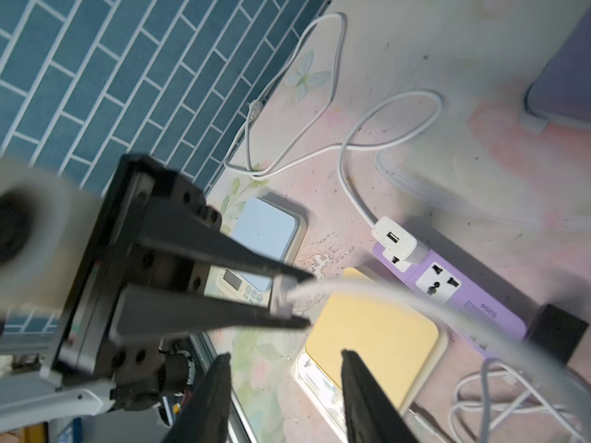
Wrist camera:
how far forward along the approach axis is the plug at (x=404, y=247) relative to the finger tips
~172 millimeters
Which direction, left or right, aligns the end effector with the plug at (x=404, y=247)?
right
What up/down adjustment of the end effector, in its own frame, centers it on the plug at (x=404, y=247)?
72 millimeters down
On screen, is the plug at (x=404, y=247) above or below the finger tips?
above
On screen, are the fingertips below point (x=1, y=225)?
yes
